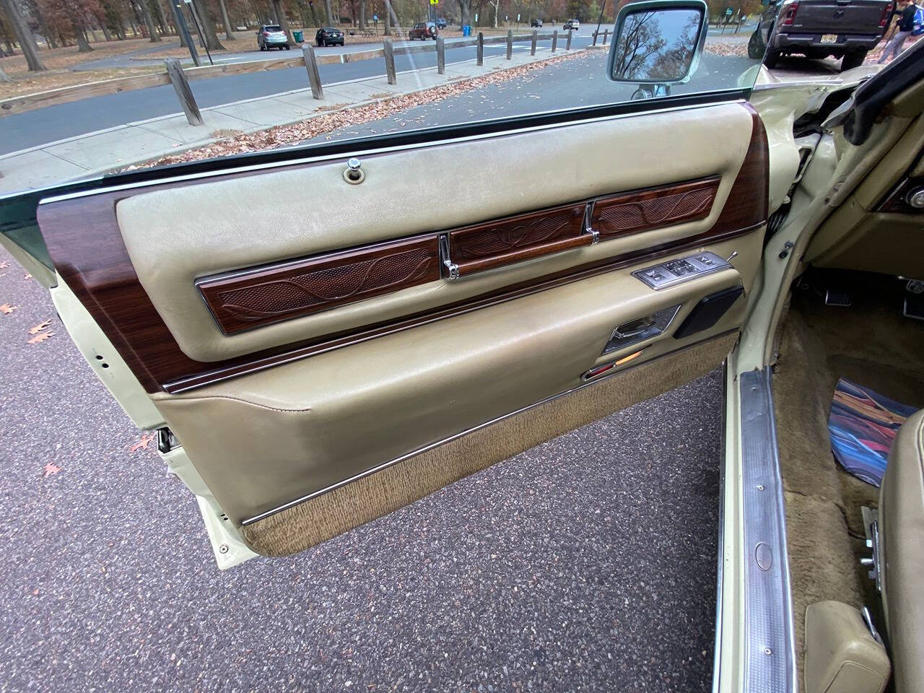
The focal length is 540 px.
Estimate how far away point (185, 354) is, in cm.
80.6
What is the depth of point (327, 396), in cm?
88.2
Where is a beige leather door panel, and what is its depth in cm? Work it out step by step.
Position in the image: (421, 302)
Endpoints: (128, 363), (759, 230)
Span in pixels = √((759 - 128)² + (363 - 230)²) = 645 px
True span ≈ 114.7 cm
Depth = focal length · true span / span in pixels = 540 · 114.7 / 645 = 96.0 cm
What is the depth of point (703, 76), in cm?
133.5
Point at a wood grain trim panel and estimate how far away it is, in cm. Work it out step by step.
Position in the image: (171, 369)
Endpoints: (82, 303), (764, 220)
Span in pixels = √((764 - 82)² + (303 - 220)²) = 687 px
True span ≈ 97.9 cm
Depth = focal length · true span / span in pixels = 540 · 97.9 / 687 = 77.0 cm
